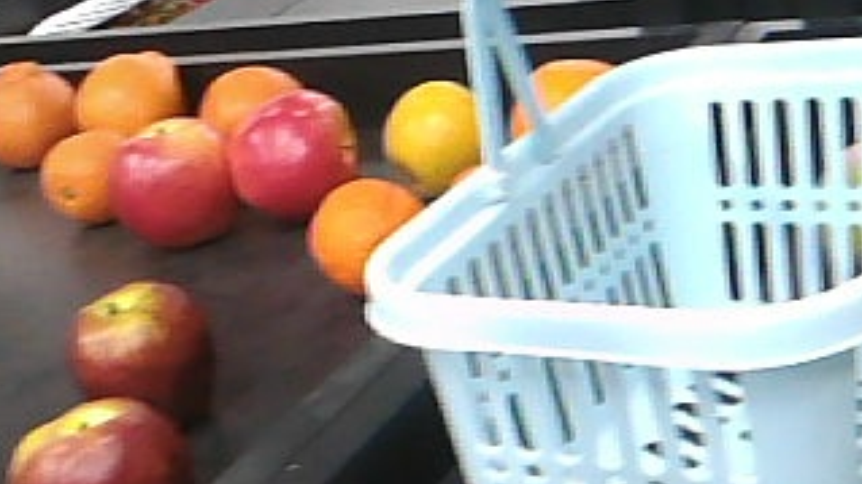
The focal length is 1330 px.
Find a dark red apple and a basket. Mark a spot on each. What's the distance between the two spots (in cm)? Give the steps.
Dark red apple: pixel (141, 339), depth ≈ 69.9 cm
Basket: pixel (712, 250), depth ≈ 69.4 cm
Gap in the image plane ≈ 30.1 cm
Depth gap = 69.9 - 69.4 = 0.5 cm
Distance = √(gap in the image plane² + depth gap²) = √(30.1² + 0.5²) = 30.1 cm
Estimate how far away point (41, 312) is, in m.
0.943
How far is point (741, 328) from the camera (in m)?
0.396
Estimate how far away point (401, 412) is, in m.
0.577
